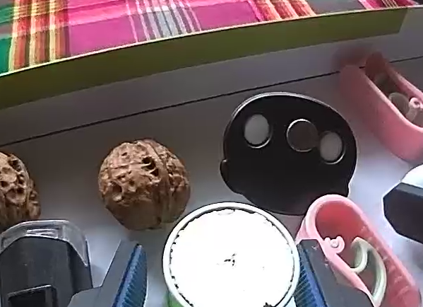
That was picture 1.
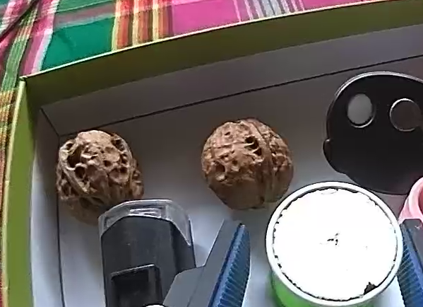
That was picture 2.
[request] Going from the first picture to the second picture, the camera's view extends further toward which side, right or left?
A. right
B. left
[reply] B.
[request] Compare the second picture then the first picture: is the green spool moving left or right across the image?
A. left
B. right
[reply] A.
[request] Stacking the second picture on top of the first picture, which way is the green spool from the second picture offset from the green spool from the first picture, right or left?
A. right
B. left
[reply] A.
